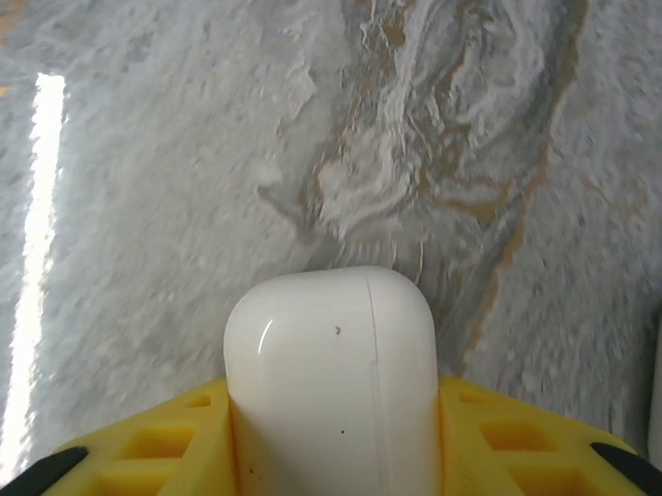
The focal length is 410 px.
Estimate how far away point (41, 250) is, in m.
0.092
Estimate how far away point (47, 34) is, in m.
0.091
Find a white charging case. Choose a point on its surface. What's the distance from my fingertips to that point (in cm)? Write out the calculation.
Where the fingertips would meet: at (336, 401), depth ≈ 9.3 cm
White charging case: at (332, 357), depth ≈ 7.7 cm
Forward = object depth - fingertip depth = 7.7 - 9.3 = -1.6 cm
Right of the fingertips ≈ -0.1 cm
Down from the fingertips ≈ -1.5 cm
Distance = √(forward² + right² + down²) = √((-1.6)² + (-0.1)² + (-1.5)²) = 2.2 cm
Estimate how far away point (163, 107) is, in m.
0.094
